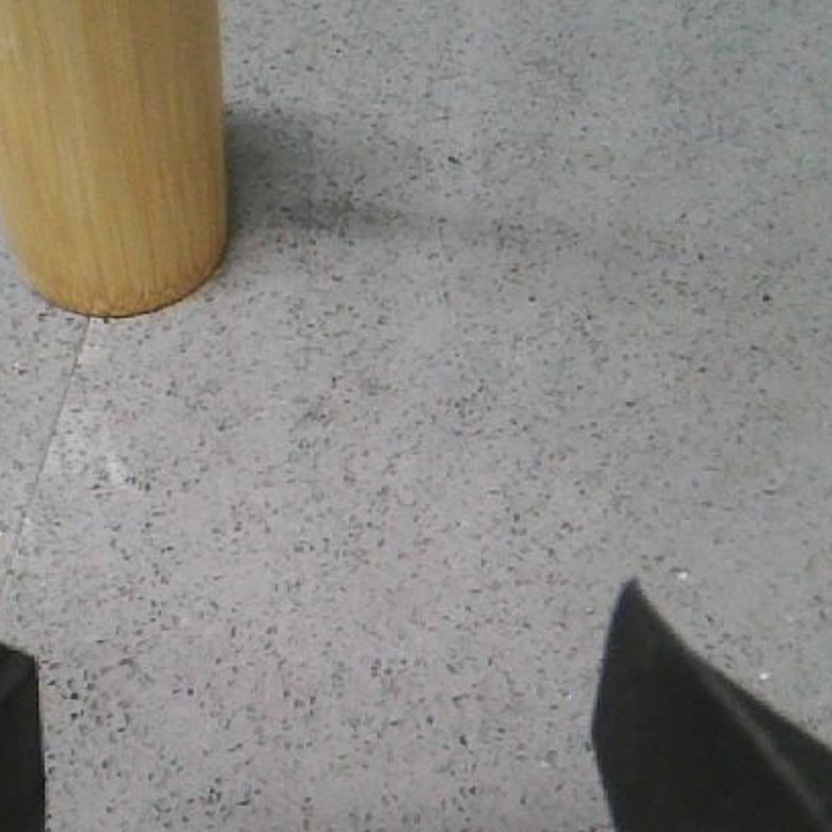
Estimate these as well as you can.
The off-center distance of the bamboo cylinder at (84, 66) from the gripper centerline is 2.4 inches left.
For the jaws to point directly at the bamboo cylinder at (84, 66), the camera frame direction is up.
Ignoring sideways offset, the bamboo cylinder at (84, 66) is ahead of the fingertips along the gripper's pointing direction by 7.4 inches.
